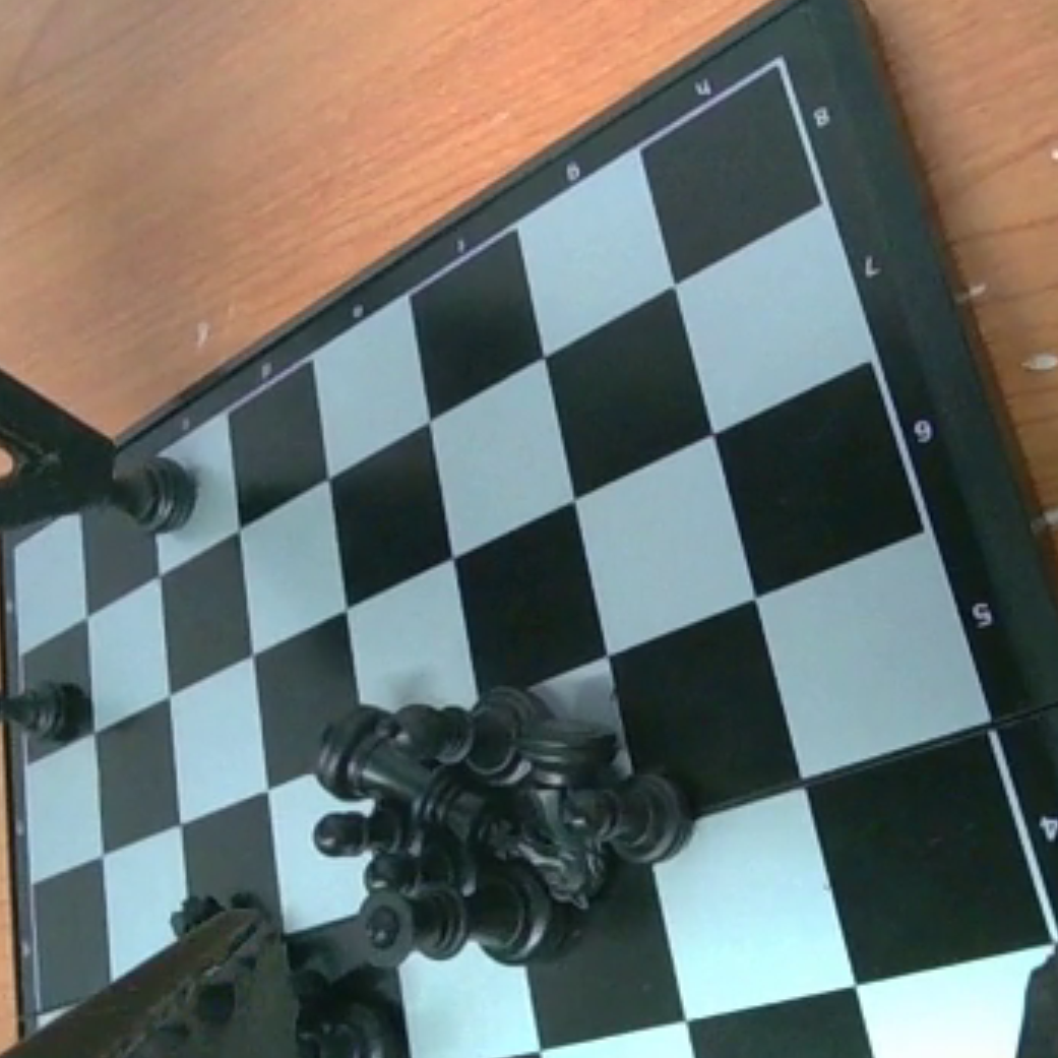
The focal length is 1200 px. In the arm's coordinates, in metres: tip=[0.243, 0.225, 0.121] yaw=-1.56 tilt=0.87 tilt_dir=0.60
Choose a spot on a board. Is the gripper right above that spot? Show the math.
Board: pixel (647, 443)
Spot straight below the gripper: (1030, 908)
Error right in the image ~ -0.064 m
Error up in the image ~ 0.082 m
Image right, in the arm's axes = (cos(yaw), sin(yaw)) = (cos(-1.56), sin(-1.56)) = (0.011, -1.000)
Image up, in the arm's axes = (-sin(yaw), cos(yaw)) = (1.000, 0.011)
Move = error right * image right + error up * image up = -0.064 * (0.011, -1.000) + 0.082 * (1.000, 0.011) = (0.081, 0.065) m
New position = tip + move = (0.243, 0.225) + (0.081, 0.065) = (0.324, 0.290) m
Distance to move = sqrt(0.081**2 + 0.065**2) = 0.104 m
Lined up (within 0.02 m)? 0.104 >= 0.02, so no
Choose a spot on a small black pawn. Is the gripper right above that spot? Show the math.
Small black pawn: pixel (53, 708)
Spot straight below the gripper: (1030, 908)
Error right in the image ~ -0.248 m
Error up in the image ~ 0.042 m
Image right, in the arm's axes = (cos(yaw), sin(yaw)) = (cos(-1.56), sin(-1.56)) = (0.011, -1.000)
Image up, in the arm's axes = (-sin(yaw), cos(yaw)) = (1.000, 0.011)
Move = error right * image right + error up * image up = -0.248 * (0.011, -1.000) + 0.042 * (1.000, 0.011) = (0.039, 0.248) m
New position = tip + move = (0.243, 0.225) + (0.039, 0.248) = (0.282, 0.473) m
Distance to move = sqrt(0.039**2 + 0.248**2) = 0.251 m
Lined up (within 0.02 m)? 0.251 >= 0.02, so no
